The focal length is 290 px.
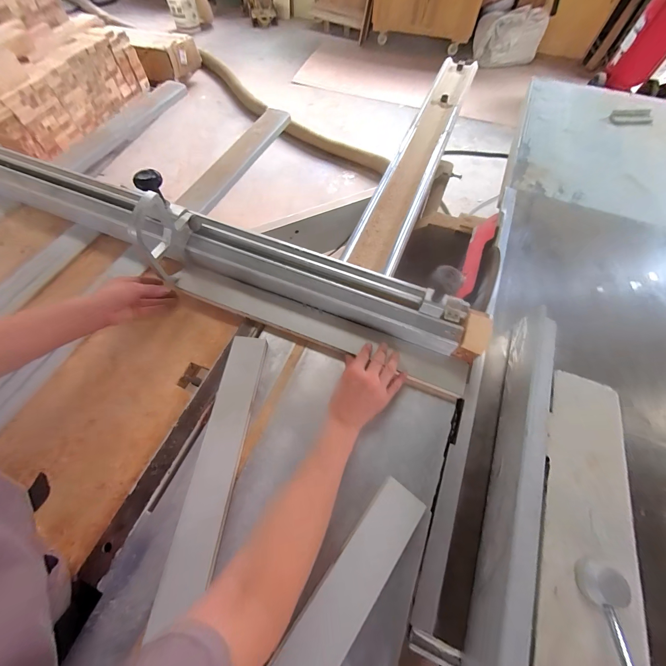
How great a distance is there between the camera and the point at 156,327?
0.589 meters

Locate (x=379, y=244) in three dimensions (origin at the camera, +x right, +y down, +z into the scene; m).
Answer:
(0.132, -0.252, 0.828)

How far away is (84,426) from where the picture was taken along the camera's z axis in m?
0.493

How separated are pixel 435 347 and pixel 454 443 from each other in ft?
0.538

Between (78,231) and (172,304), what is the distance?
0.391 m

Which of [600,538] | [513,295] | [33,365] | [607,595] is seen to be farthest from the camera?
[513,295]

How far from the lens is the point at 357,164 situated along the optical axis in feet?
7.726

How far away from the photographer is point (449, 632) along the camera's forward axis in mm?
390

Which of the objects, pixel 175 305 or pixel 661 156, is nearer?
pixel 175 305

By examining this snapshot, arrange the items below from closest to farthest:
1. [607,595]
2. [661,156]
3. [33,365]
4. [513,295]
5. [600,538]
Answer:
[607,595]
[600,538]
[33,365]
[513,295]
[661,156]

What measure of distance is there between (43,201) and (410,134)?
1.157m

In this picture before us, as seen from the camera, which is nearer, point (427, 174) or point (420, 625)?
point (420, 625)

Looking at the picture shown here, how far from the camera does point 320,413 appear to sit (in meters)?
0.492

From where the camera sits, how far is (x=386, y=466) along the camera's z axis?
0.459 meters

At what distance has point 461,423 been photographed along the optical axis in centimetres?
50.3

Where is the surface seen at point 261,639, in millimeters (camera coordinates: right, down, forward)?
(-63, 269, 255)

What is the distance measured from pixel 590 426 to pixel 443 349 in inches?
9.29

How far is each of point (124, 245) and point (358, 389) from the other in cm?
66.5

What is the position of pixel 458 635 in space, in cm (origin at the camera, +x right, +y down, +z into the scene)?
(16.5, 39.8, 38.2)

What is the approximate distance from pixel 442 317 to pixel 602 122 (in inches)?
45.57

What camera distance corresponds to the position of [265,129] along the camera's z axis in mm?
936

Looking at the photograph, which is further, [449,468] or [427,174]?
[427,174]

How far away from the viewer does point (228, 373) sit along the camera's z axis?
52.6 centimetres
